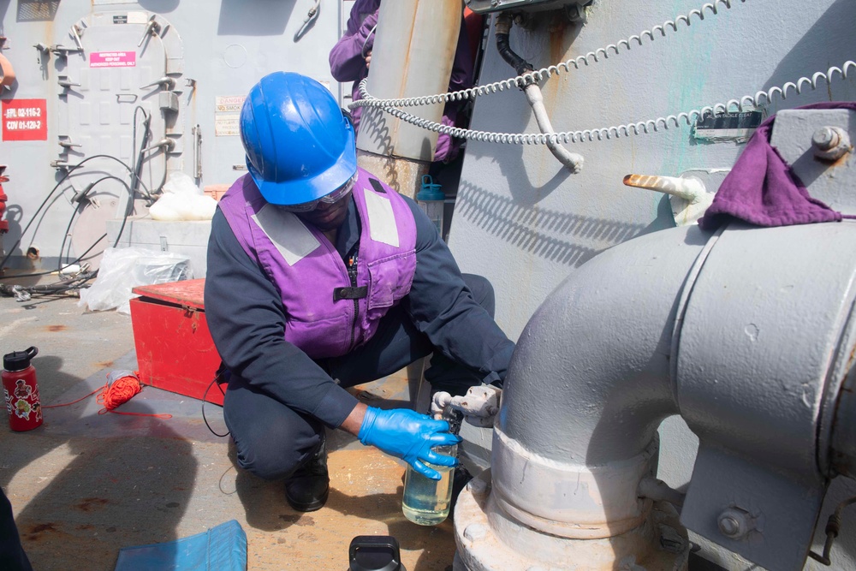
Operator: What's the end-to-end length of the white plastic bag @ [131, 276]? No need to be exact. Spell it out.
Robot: fifty-two centimetres
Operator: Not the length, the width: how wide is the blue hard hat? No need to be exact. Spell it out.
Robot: twenty-two centimetres
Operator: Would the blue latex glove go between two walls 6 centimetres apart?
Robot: no
